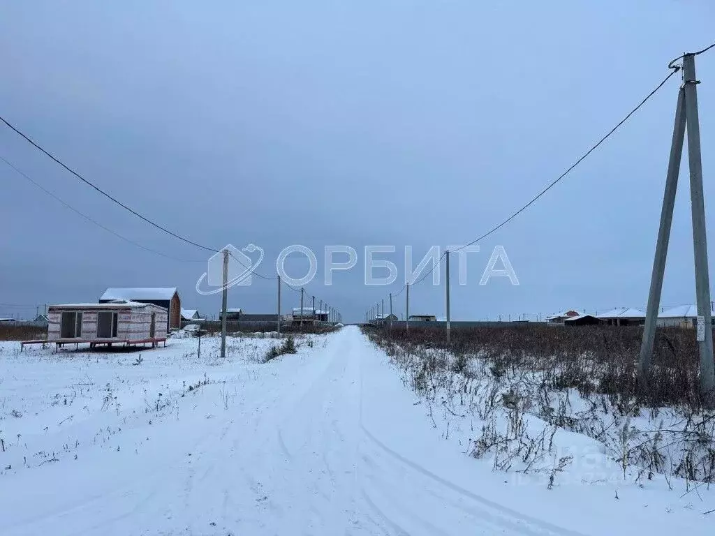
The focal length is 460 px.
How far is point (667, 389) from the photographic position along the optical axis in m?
7.11

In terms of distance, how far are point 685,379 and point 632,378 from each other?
32.2 inches

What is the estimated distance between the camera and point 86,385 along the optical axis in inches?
461

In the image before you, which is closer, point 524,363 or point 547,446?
point 547,446

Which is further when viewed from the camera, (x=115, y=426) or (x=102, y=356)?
(x=102, y=356)

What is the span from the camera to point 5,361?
18.7 metres

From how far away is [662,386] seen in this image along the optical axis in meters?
7.26

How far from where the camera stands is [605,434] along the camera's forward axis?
621 cm

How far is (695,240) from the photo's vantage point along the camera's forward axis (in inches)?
297

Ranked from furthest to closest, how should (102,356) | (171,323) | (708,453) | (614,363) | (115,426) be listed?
(171,323)
(102,356)
(614,363)
(115,426)
(708,453)

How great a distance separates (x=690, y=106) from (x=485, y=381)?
654cm

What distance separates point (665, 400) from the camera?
693 cm

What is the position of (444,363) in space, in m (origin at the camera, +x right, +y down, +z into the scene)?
(2.60, 2.87, 13.66)

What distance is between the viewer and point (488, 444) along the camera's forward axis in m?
5.62

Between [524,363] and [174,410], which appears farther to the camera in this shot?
[524,363]

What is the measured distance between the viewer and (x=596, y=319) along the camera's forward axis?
68938 mm

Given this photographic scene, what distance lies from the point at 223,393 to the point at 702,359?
8860mm

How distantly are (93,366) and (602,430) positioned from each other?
1747 cm

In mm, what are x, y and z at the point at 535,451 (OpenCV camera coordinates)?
(2054, 2118, 5273)

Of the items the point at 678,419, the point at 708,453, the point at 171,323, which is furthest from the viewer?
the point at 171,323

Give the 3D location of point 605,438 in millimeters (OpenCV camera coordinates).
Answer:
(3298, 2268, 6062)

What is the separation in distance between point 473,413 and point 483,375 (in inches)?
164

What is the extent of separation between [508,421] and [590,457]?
1665 millimetres
